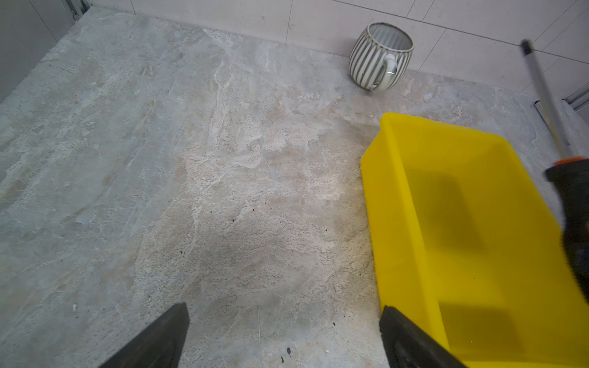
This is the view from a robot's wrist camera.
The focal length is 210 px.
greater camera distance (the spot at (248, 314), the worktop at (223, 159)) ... The worktop at (223, 159).
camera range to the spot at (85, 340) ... 15.8 centimeters.
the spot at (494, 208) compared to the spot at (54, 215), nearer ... The spot at (54, 215).
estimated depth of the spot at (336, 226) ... 24.0 centimeters.
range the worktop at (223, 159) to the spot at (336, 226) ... 15.7 centimeters.
